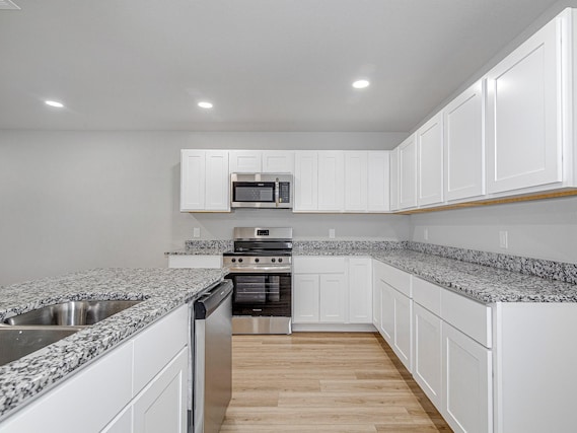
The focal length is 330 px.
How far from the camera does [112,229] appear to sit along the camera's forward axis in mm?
4482

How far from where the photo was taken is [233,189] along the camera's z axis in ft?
12.9

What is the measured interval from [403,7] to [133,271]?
2.25 m

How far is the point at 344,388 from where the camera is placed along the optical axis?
2439 mm

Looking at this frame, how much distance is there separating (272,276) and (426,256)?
5.44ft

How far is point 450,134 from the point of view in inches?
90.5

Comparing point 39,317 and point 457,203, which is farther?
point 457,203

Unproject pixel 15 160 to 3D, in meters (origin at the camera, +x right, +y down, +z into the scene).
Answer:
(-3.65, -0.75, 4.53)

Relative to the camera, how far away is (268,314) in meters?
3.64

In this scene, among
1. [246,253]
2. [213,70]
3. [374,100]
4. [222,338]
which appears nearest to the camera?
[222,338]

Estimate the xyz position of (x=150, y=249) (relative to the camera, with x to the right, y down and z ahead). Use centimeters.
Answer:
(-184, 45, 444)

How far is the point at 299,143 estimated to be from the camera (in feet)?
14.3

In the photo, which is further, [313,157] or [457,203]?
[313,157]

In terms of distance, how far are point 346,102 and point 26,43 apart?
2602mm

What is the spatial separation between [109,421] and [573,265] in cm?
210

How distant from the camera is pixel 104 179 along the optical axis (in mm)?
4494

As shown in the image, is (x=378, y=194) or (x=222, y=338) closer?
(x=222, y=338)

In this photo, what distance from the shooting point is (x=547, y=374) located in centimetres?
132

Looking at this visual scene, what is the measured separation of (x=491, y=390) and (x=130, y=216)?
173 inches

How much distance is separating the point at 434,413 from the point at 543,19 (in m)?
2.54

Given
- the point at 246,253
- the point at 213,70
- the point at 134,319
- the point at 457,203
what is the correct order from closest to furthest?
the point at 134,319, the point at 457,203, the point at 213,70, the point at 246,253

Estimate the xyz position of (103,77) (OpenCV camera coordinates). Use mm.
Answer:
(-1589, -1201, 2882)

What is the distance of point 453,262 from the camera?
8.66ft
